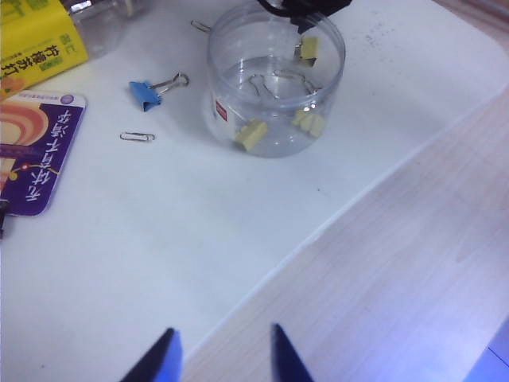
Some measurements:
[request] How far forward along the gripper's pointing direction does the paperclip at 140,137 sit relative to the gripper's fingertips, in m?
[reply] roughly 0.213 m
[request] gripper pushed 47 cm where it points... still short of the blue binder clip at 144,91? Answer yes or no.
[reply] no
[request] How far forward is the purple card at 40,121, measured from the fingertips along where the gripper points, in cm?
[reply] roughly 21.5 cm
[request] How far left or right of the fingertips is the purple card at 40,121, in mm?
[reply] left: 170 mm
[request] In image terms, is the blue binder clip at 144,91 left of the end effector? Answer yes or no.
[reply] yes
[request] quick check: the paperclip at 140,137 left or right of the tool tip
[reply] left
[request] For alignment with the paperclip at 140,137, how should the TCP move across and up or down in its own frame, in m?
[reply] left: 0.091 m / down: 0.024 m
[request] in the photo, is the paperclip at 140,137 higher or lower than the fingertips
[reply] higher
